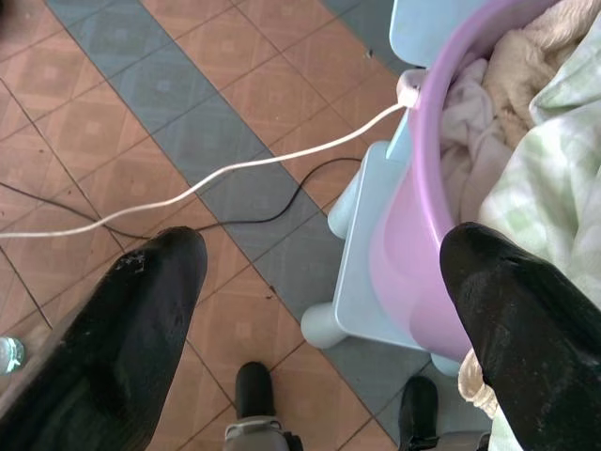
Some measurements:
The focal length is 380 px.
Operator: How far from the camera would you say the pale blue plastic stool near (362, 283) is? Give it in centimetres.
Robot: It's about 48.5 centimetres away.
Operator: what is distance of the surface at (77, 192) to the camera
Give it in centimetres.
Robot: Roughly 80.8 centimetres.
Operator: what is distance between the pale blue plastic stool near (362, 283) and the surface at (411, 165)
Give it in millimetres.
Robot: Straight line: 279 millimetres.
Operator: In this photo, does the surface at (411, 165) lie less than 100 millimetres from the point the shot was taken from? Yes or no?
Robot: no
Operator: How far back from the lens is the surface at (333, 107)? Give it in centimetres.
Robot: Around 87.6 centimetres.
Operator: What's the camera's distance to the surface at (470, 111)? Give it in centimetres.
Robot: Estimated at 26.7 centimetres.
